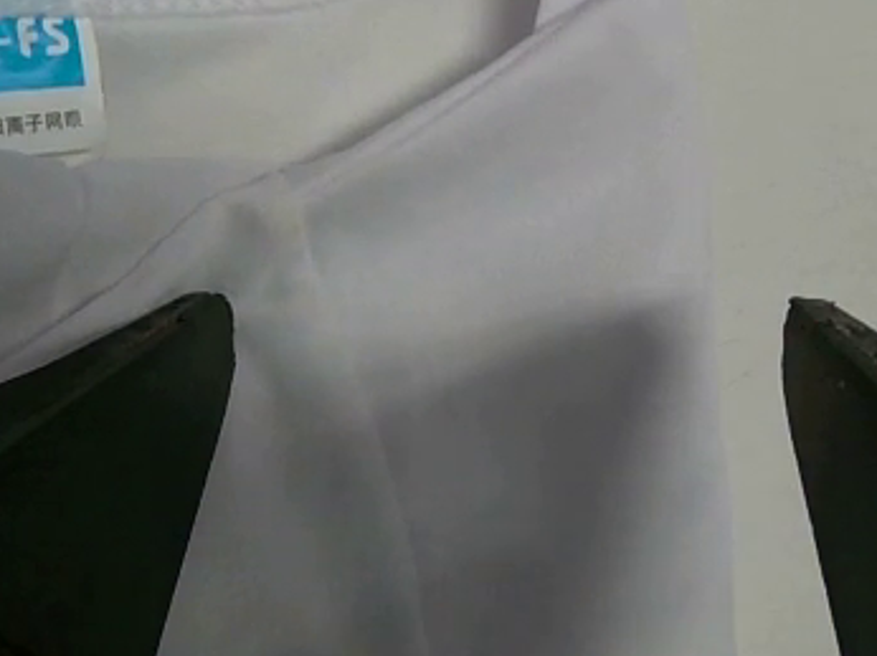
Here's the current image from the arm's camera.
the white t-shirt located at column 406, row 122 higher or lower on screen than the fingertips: higher
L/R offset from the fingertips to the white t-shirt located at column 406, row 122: left by 1.7 cm
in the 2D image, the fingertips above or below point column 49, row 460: above
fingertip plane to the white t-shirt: 3.6 cm
